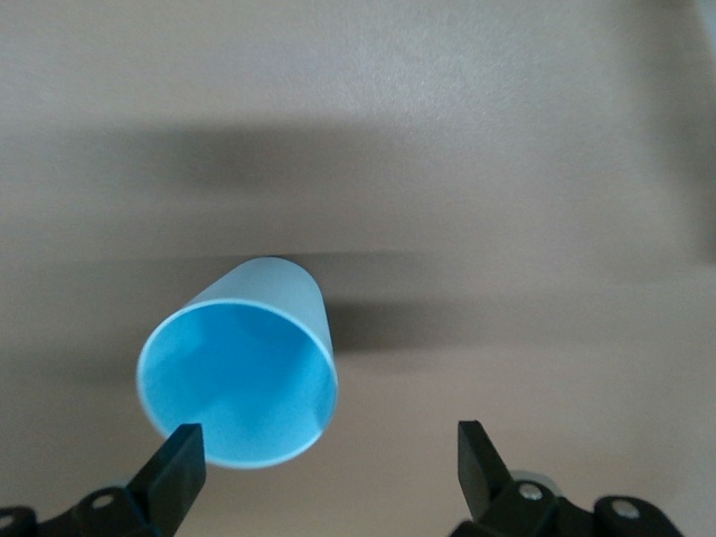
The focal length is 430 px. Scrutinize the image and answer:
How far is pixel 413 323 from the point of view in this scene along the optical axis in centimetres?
24.4

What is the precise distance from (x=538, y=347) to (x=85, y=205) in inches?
10.12

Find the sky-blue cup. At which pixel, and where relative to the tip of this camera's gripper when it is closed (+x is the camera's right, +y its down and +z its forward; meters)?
(269, 326), offset (-0.040, -0.029, 0.077)

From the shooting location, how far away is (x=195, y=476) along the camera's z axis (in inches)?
5.55

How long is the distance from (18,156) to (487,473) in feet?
0.803

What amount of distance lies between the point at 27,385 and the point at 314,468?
17.8 cm

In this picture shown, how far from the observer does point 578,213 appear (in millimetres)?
225

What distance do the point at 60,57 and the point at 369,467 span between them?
0.277 metres

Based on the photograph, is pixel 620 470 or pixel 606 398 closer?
pixel 606 398

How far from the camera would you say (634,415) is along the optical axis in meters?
0.271

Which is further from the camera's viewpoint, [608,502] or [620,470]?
[620,470]

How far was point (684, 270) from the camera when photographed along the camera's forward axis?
9.36 inches

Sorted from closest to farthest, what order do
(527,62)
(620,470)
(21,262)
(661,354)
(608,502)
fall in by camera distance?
(608,502) < (527,62) < (21,262) < (661,354) < (620,470)

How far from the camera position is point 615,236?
230 millimetres

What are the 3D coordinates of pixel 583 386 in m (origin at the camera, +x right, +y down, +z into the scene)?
(0.136, 0.071, 0.262)

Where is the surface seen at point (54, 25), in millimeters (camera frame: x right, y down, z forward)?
(-135, -108, 189)

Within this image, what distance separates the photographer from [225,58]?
0.641 ft

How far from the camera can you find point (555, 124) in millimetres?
210
